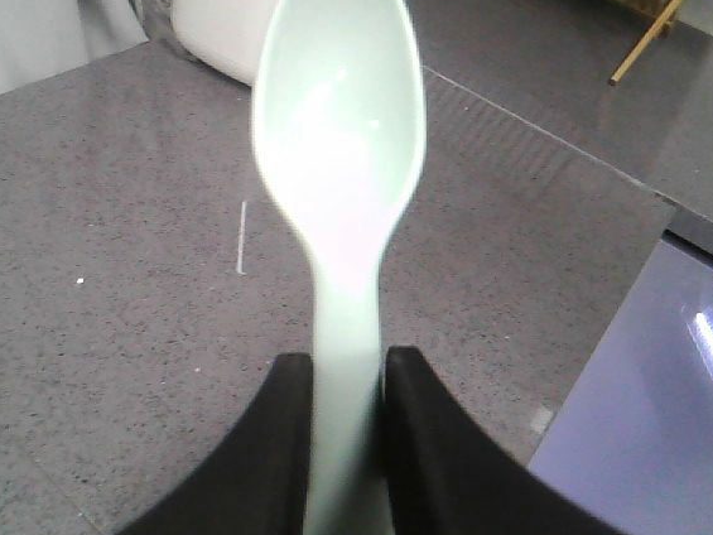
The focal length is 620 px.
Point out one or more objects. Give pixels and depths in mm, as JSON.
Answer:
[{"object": "rice cooker", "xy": [226, 17], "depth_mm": 676}, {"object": "bench", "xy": [95, 302], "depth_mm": 504}]

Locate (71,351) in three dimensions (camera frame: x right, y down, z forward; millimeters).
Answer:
(-214, 63, 470)

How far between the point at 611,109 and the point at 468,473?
93.2cm

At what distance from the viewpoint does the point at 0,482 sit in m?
0.401

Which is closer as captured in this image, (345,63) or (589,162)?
(345,63)

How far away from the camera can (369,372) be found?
0.115 metres

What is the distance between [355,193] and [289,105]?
0.027 metres

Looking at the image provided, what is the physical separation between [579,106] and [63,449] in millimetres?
781

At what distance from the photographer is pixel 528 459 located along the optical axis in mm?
491

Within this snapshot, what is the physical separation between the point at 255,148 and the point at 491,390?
0.434 metres

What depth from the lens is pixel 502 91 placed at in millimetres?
875

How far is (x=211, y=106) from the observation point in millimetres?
708

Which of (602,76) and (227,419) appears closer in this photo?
(227,419)

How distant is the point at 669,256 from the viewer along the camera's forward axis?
82.6cm

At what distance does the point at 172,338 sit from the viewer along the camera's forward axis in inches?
19.52

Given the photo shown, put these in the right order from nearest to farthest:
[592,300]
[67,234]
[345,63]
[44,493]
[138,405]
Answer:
1. [345,63]
2. [44,493]
3. [138,405]
4. [67,234]
5. [592,300]

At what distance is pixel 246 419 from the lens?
0.091 m

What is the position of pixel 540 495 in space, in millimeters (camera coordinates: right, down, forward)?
(21, 26, 73)
